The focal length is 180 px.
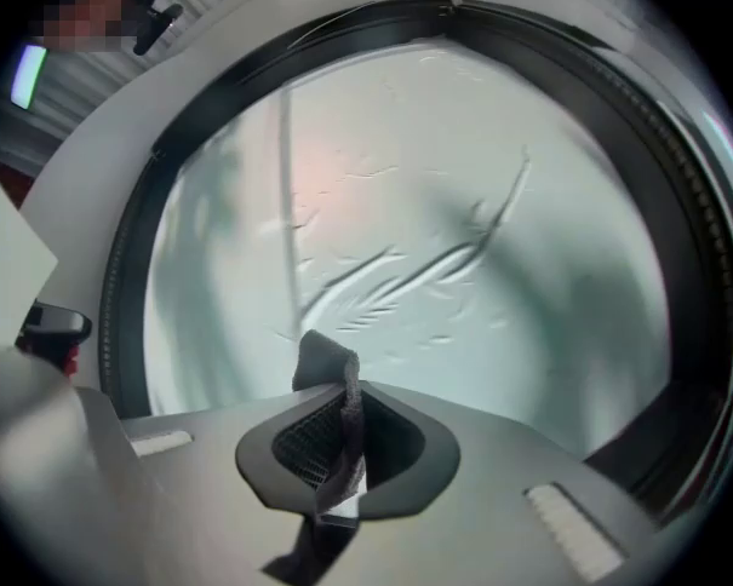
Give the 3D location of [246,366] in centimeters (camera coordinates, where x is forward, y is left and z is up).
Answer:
(14.1, 10.9, -6.7)

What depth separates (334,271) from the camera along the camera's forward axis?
137mm

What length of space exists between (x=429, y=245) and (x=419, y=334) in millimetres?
62

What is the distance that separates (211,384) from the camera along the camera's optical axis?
14.9cm

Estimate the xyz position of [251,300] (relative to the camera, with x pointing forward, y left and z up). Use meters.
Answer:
(0.152, 0.107, -0.007)

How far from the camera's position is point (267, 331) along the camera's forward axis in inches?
5.60

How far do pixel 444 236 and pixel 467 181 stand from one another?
56 mm

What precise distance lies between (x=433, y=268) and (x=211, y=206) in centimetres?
31.0

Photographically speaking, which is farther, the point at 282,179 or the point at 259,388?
the point at 282,179

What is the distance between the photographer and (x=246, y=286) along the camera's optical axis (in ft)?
0.513

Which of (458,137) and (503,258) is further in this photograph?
(458,137)

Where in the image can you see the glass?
(457, 256)

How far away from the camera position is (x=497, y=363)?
0.101m

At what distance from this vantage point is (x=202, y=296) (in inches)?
6.81

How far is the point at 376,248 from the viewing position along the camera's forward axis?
0.435 feet

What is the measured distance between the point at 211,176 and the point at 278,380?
0.363 meters

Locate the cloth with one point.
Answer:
[324, 358]

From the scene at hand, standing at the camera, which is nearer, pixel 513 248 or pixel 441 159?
pixel 513 248

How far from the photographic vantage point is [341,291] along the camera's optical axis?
13.3 cm
